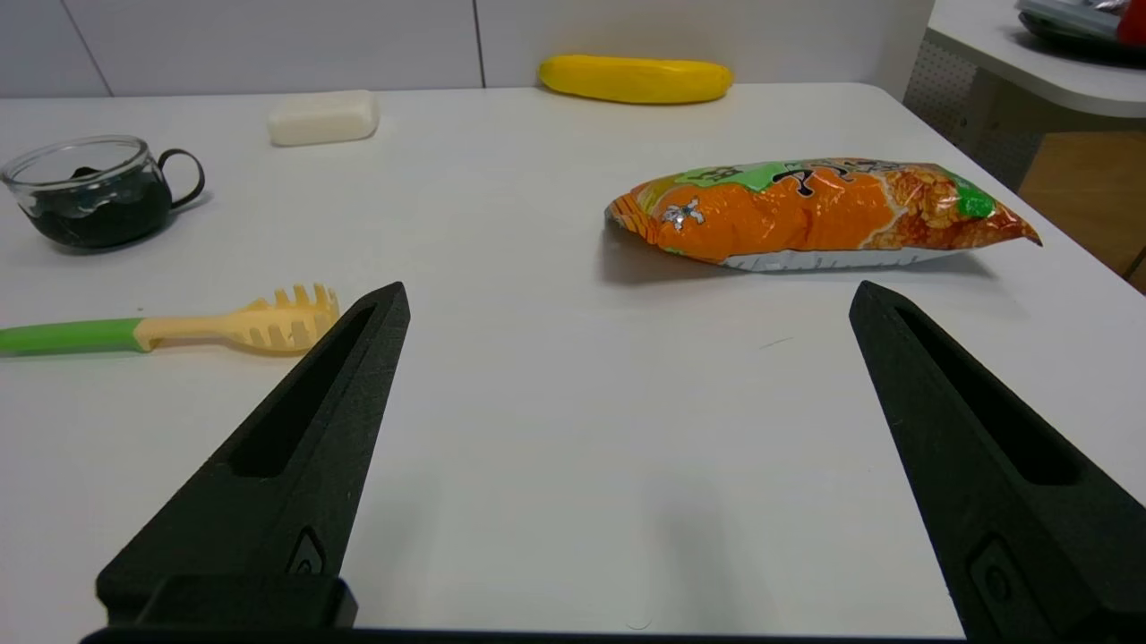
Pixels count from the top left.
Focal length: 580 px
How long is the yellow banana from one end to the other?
Roughly 19 cm.
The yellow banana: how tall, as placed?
It's 3 cm tall.
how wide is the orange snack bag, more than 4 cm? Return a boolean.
true
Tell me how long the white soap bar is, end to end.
I'd put the white soap bar at 9 cm.
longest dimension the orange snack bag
I make the orange snack bag about 20 cm.
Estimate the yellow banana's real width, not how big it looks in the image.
Looks like 4 cm.
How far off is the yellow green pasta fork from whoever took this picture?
Looks like 28 cm.
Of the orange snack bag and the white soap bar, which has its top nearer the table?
It's the white soap bar.
